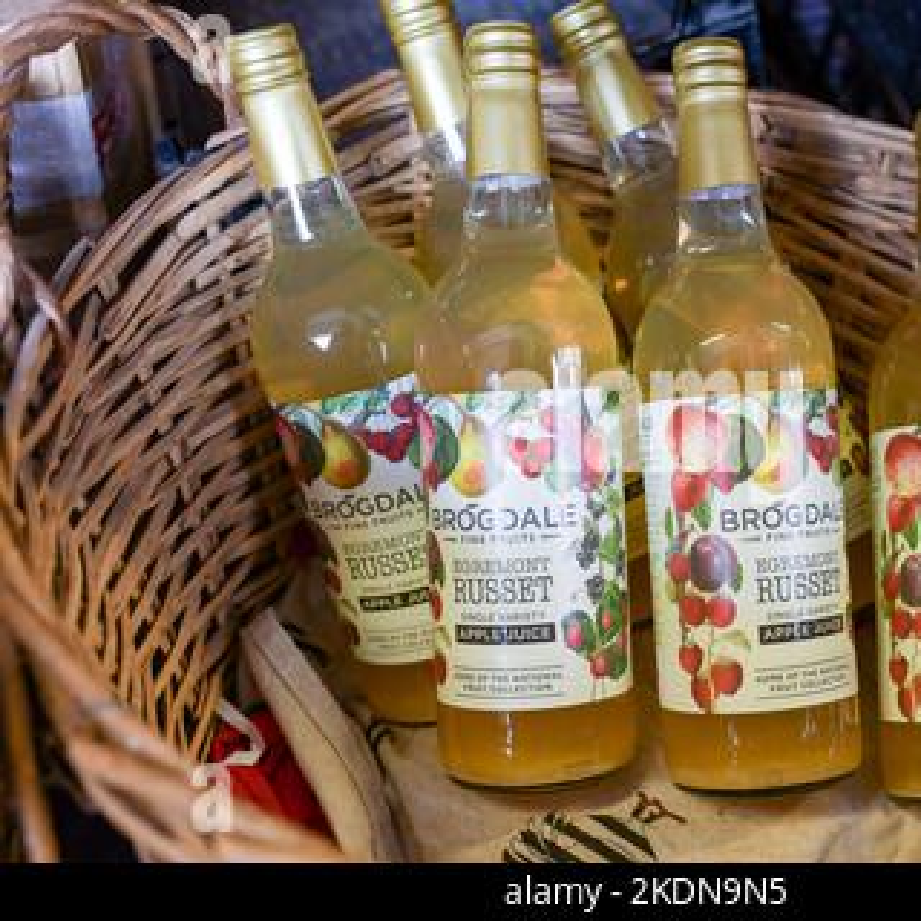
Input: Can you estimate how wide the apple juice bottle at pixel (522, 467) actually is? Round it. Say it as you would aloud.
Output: Eight centimetres.
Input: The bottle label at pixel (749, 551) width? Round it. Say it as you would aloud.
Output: Eight centimetres.
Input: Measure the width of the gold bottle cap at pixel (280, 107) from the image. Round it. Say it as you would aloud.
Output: Three centimetres.
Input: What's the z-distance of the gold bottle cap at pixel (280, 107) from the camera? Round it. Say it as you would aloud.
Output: One hundred five centimetres.
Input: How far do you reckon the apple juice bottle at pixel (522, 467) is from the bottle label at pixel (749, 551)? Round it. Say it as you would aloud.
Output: Ten centimetres.
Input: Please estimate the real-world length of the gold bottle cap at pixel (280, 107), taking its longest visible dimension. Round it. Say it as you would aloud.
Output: Six centimetres.
